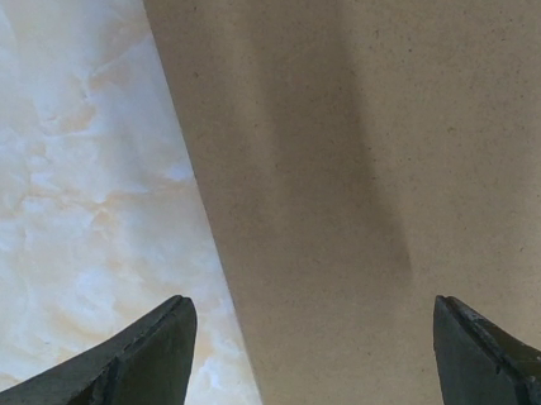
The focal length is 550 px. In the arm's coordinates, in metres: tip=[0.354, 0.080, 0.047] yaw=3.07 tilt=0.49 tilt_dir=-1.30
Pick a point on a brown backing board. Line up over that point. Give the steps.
Brown backing board: pixel (511, 118)
Spot straight below the gripper: (329, 262)
Offset right in the picture: about 0.050 m
Offset up in the picture: about 0.048 m
Picture right, in the arm's axes = (cos(yaw), sin(yaw)) = (cos(3.07), sin(3.07)) = (-0.997, 0.072)
Picture up, in the arm's axes = (-sin(yaw), cos(yaw)) = (-0.072, -0.997)
Move = offset right * picture right + offset up * picture up = 0.050 * (-0.997, 0.072) + 0.048 * (-0.072, -0.997) = (-0.053, -0.044) m
Goal = tip + move = (0.354, 0.080) + (-0.053, -0.044) = (0.301, 0.036) m
Length of the move = sqrt((-0.053)^2 + (-0.044)^2) = 0.069 m
Already lined up (within 0.02 m)? 0.069 >= 0.02, so no
